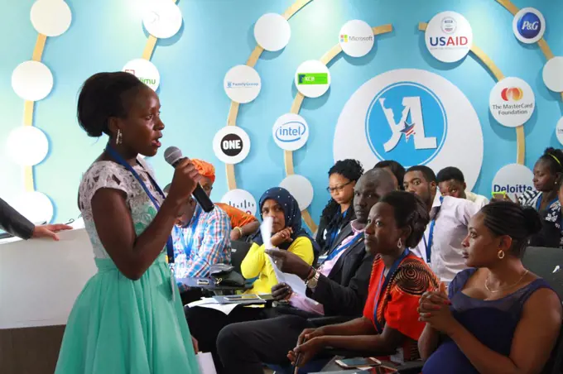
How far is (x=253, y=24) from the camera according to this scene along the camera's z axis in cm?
560

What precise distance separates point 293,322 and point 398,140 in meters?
3.31

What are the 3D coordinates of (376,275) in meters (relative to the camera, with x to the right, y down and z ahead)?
(0.39, 0.36, 2.44)

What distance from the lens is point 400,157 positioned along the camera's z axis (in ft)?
18.9

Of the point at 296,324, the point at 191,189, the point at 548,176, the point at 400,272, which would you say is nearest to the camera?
the point at 191,189

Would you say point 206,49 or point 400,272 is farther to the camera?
point 206,49

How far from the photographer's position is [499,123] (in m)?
5.82

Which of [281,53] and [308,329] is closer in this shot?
[308,329]

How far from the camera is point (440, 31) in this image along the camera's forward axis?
5.72 metres

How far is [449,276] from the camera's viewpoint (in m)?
4.32

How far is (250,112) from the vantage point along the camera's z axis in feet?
18.5

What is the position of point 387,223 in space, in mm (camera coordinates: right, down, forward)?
(412, 144, 2307)

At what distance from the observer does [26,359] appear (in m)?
2.39

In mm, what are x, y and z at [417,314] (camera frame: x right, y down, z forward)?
(486, 454, 2111)

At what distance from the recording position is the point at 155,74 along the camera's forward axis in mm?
5449

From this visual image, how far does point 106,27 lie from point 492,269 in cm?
457

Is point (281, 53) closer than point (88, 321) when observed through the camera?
No

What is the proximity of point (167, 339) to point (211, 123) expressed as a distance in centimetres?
416

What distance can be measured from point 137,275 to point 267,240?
154 centimetres

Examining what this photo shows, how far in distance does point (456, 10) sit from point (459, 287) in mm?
4484

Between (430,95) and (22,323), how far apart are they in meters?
4.52

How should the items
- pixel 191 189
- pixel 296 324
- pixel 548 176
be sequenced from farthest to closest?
pixel 548 176, pixel 296 324, pixel 191 189

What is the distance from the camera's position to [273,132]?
18.4 ft
